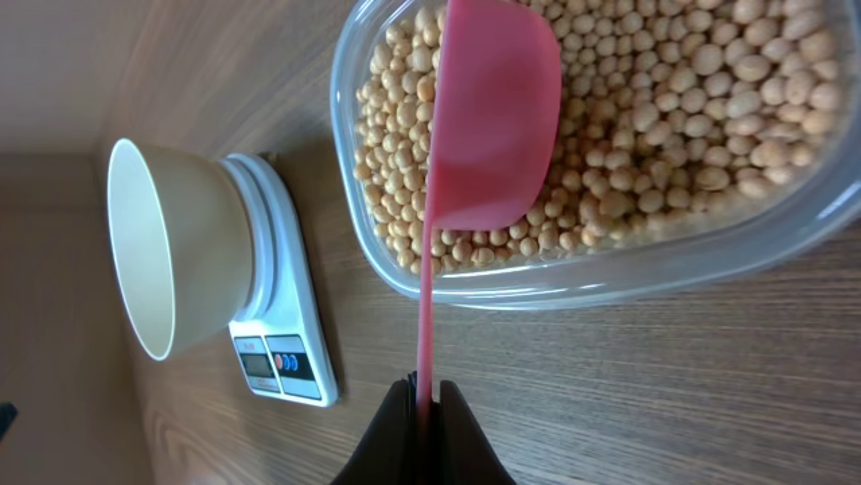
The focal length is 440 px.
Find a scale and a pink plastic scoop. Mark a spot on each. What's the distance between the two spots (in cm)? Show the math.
Scale: at (276, 334), depth: about 36.2 cm
Pink plastic scoop: at (501, 72), depth: about 11.2 cm
Gap across the image: about 18.8 cm
Depth gap = 36.2 - 11.2 = 25.0 cm
Distance = sqrt(gap across the image^2 + depth gap^2) = sqrt(18.8^2 + 25.0^2) = 31.3 cm
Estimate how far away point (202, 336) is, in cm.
31.6
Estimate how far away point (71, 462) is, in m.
0.872
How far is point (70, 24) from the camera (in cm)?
56.2
